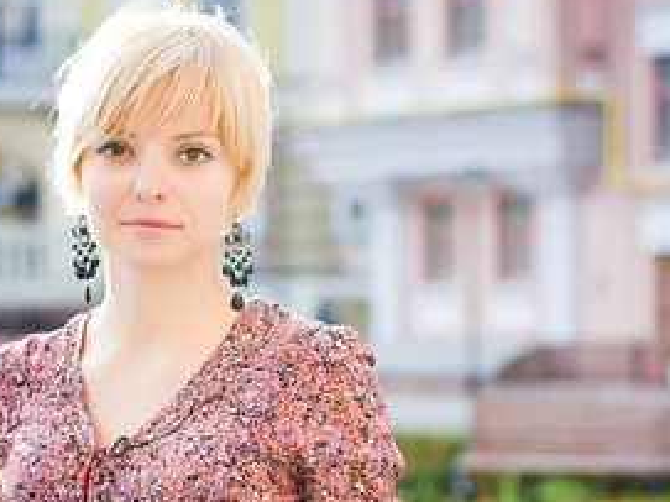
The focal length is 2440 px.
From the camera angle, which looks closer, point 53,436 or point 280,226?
point 53,436

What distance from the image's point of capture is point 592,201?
35542mm

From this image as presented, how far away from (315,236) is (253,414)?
39612 mm

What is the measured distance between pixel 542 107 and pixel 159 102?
32.5 metres

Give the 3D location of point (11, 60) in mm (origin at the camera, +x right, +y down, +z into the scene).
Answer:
(-5610, -3294, 42631)

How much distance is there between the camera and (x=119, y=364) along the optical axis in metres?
2.85

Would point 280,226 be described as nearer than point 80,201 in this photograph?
No

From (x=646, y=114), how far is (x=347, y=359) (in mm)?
32589

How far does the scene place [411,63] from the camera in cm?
3753

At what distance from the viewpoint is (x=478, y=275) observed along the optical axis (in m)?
36.8

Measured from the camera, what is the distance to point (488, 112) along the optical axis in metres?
35.8

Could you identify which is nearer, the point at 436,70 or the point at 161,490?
the point at 161,490

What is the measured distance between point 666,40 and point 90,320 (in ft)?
106

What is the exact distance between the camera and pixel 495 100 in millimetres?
36036

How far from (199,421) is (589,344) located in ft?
107

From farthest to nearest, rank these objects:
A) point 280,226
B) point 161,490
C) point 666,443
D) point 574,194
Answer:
point 280,226 > point 574,194 > point 666,443 > point 161,490

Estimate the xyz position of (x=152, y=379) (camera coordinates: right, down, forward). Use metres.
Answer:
(-0.21, 0.15, 2.81)

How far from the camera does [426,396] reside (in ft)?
113

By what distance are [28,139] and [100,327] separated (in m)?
40.3

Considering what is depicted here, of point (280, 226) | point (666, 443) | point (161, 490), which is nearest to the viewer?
point (161, 490)

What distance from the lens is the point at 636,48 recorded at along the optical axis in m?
35.2

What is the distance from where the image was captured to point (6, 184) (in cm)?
4318

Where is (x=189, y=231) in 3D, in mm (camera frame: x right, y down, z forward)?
(-167, -23, 2808)
